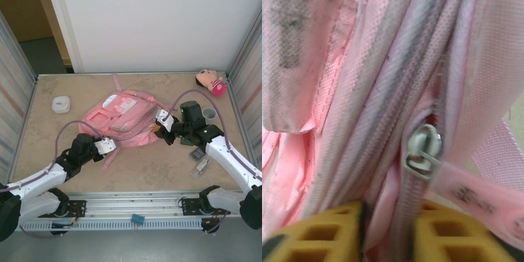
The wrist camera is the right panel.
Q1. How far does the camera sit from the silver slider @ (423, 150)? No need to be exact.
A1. 71mm

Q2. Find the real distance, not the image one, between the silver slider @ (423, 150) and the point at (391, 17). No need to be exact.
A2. 42mm

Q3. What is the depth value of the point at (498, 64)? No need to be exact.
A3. 66mm

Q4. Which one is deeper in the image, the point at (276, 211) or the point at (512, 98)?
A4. The point at (276, 211)

